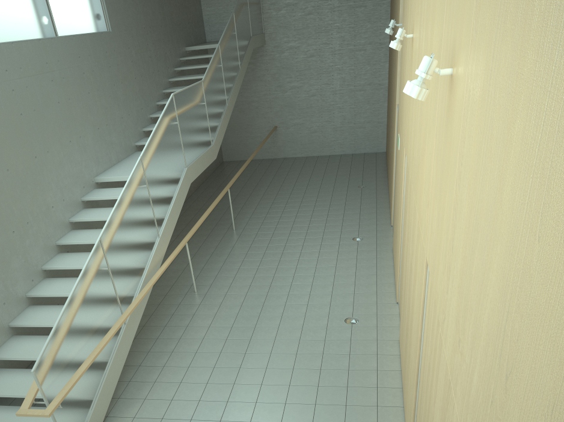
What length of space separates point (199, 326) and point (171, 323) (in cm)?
45

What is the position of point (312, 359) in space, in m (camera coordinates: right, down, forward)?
(0.37, 1.72, 5.90)

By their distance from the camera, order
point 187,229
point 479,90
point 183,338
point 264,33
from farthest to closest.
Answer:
point 264,33, point 187,229, point 183,338, point 479,90

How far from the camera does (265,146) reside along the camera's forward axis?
15873mm

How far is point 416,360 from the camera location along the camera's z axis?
3776 mm

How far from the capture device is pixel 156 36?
11794mm

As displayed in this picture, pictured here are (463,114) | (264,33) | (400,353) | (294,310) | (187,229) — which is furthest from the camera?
(264,33)

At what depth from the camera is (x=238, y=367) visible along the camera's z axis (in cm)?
587

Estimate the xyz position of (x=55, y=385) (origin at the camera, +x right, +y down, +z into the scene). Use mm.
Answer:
(-2052, 1519, 4353)

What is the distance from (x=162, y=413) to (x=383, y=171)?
9639 mm

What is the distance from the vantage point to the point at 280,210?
37.3 feet

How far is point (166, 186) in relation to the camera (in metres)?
7.47

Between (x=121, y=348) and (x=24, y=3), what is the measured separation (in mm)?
4683

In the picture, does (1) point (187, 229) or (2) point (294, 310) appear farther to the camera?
(1) point (187, 229)

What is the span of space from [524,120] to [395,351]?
4970mm

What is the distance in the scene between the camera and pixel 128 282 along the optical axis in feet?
19.7

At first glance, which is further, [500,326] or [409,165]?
[409,165]

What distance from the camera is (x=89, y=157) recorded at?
853 cm

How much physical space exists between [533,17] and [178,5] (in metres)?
12.9

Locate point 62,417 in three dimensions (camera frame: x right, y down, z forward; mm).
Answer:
(-2036, 1847, 4376)

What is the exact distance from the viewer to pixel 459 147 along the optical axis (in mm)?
2353

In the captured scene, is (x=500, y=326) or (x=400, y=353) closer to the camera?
(x=500, y=326)

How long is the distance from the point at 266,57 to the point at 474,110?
1362 cm
